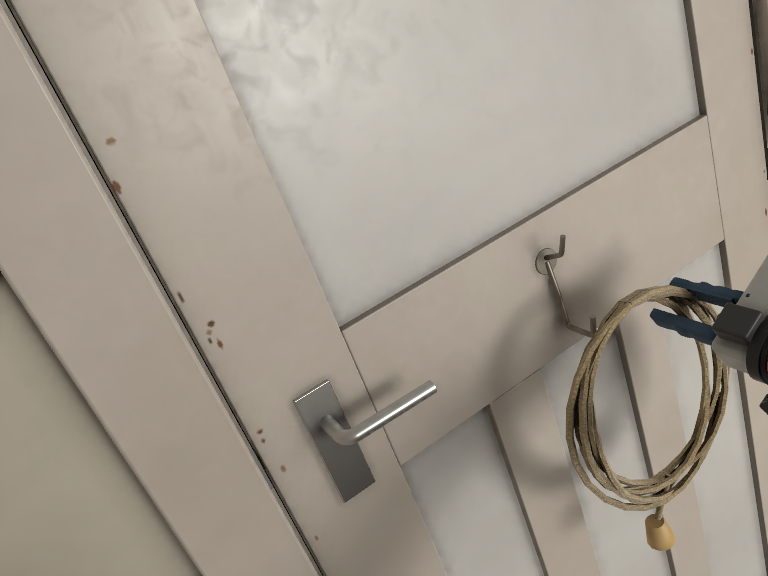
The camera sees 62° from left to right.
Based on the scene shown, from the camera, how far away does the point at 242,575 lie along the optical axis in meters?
0.632

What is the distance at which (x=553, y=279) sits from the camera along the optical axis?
75.7cm

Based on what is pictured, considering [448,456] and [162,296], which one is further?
[448,456]

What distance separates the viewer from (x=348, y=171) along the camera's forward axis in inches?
24.60

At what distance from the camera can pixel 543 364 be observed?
0.790 metres

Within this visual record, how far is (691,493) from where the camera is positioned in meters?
1.003

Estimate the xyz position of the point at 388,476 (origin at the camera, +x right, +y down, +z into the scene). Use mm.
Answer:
(5, 209, 715)

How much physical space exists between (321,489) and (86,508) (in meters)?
0.226

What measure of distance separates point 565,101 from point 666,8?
0.614 ft

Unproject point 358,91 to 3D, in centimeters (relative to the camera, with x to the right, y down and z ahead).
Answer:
(-2.4, -18.7, 61.2)

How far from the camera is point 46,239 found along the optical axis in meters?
0.488

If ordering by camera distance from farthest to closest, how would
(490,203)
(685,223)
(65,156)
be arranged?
(685,223) → (490,203) → (65,156)

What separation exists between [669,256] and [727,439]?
38.0 centimetres

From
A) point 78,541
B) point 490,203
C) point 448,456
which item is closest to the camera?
point 78,541

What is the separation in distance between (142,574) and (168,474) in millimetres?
111

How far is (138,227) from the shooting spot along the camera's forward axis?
535 millimetres

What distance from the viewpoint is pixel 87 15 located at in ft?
1.592

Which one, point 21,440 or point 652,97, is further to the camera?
point 652,97

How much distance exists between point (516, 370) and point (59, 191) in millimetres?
524

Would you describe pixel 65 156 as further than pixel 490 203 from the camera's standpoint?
No

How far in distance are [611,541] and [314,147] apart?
73.4 cm

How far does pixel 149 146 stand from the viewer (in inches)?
20.68

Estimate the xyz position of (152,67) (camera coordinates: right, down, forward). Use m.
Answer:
(-0.185, -0.176, 0.514)
